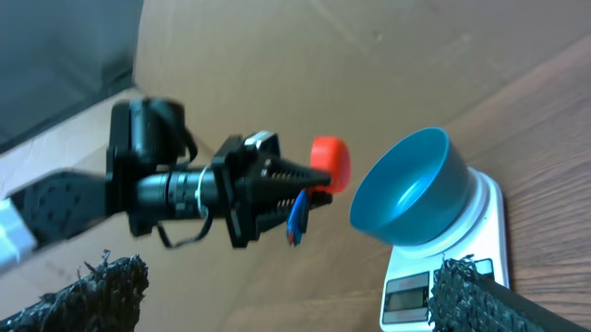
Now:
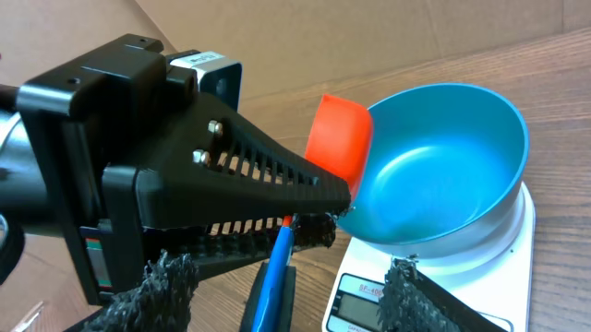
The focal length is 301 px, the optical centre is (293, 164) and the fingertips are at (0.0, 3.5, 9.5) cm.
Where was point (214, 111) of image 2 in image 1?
[266, 155]
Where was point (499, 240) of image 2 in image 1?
[471, 211]
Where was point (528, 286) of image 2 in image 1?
[500, 235]
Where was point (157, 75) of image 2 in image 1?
[243, 149]
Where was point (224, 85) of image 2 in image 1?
[270, 145]
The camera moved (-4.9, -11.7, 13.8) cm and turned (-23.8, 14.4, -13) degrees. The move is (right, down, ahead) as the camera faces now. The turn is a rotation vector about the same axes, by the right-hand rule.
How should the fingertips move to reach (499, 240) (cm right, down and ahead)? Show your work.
Same point in image 1: (471, 211)
Lens distortion: small
With the camera's turn undone = (471, 211) rotated by (23.8, -14.4, 13) degrees = (381, 113)
Shift in y = 113 - 240 = -127 px
Pixels from centre = 113 - 164 = -51 px
Depth = (focal length * move down - pixels from centre * move ahead) / shift = (301 * (-11.7) - (-51) * 13.8) / (-127) = (-3521.7 - (-703.8)) / (-127) = -2817.9 / (-127) = 22.2 cm
Right of the camera ≈ 15.4 cm
Down from the camera ≈ 5.7 cm
From the fingertips = (right, down, depth) - fingertips = (15.4, 5.7, 22.2) - (0.0, 3.5, 9.5) = (15.4, 2.2, 12.7) cm
If I closed now, would that point be between the fingertips? no
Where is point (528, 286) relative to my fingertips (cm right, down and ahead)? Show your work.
Same point in image 1: (500, 235)
Lens distortion: small
With the camera's turn undone = (500, 235) rotated by (23.8, -14.4, 13) degrees = (394, 138)
Shift in y = 138 - 286 = -148 px
Pixels from centre = 138 - 164 = -26 px
Depth = (focal length * move down - pixels from centre * move ahead) / shift = (301 * (-11.7) - (-26) * 13.8) / (-148) = (-3521.7 - (-358.8)) / (-148) = -3162.9 / (-148) = 21.4 cm
Right of the camera ≈ 17.0 cm
Down from the camera ≈ 8.8 cm
From the fingertips = (right, down, depth) - fingertips = (17.0, 8.8, 21.4) - (0.0, 3.5, 9.5) = (17.0, 5.3, 11.9) cm
If I closed now, would that point be between the fingertips? no
